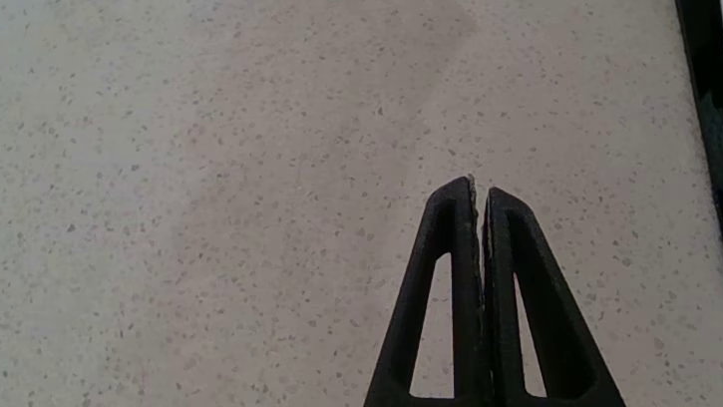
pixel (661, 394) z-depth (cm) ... 25.2
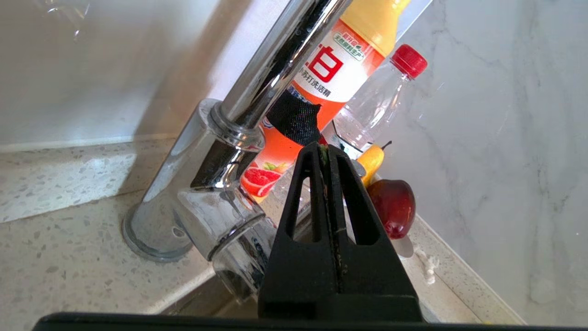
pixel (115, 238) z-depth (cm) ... 19.2
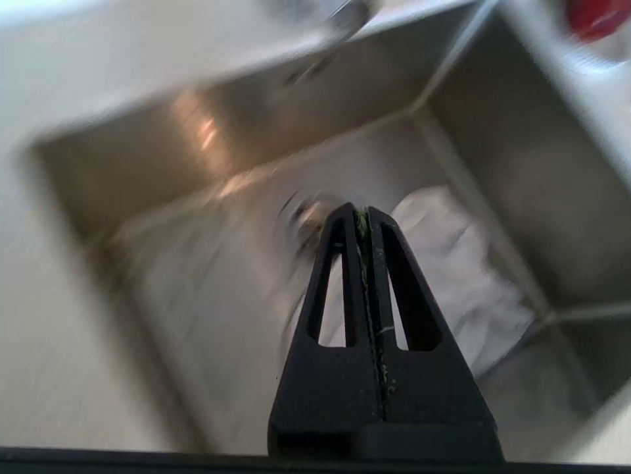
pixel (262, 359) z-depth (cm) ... 51.4
